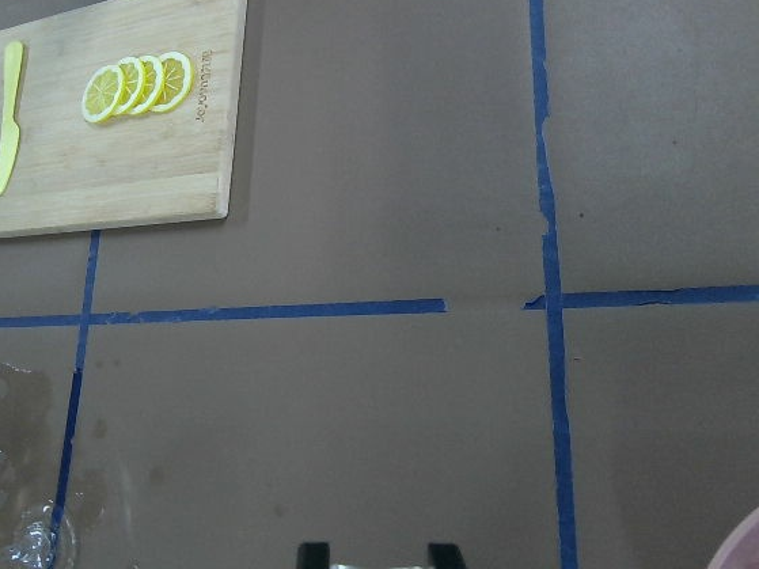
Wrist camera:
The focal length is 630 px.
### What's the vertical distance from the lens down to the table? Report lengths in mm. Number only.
432

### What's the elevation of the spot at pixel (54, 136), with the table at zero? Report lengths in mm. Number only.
17

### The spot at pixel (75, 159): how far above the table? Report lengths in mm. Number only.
17

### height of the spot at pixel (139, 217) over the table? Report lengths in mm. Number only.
16

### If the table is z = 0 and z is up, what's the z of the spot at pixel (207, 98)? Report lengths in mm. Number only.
16

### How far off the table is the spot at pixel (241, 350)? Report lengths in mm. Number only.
0

